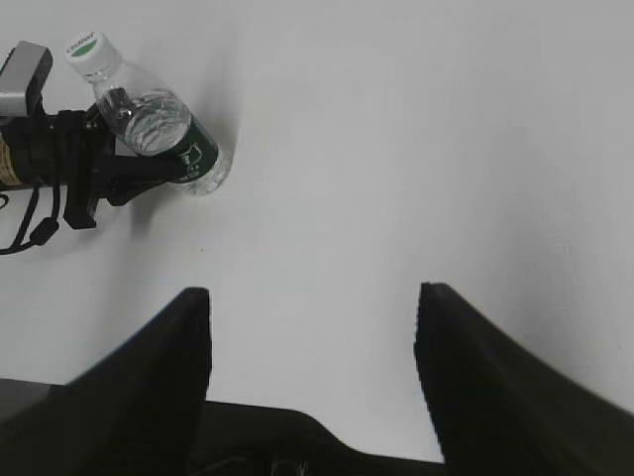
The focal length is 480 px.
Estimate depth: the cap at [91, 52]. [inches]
It's roughly 13.0 inches from the lens.
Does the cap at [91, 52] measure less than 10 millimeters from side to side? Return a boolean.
false
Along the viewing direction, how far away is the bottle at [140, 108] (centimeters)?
37.5 centimeters, roughly.
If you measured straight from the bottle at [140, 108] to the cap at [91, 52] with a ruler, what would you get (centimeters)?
About 5.5 centimeters, straight-line.
